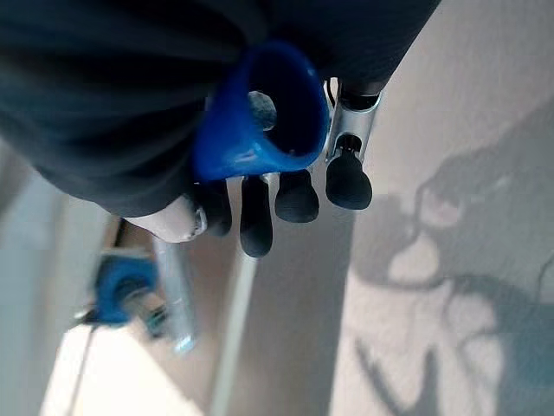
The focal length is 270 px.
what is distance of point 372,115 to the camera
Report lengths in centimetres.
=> Approx. 12.0cm
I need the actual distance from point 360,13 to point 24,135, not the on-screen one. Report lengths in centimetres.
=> Approx. 7.6cm
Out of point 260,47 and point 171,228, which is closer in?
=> Point 260,47
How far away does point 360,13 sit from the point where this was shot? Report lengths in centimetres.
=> Approx. 6.5cm
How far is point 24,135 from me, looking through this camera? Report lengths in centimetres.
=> Approx. 5.1cm
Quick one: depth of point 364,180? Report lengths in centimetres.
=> Approx. 11.6cm
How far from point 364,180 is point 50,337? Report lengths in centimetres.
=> Approx. 21.3cm
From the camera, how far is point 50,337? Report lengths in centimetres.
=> Approx. 17.8cm
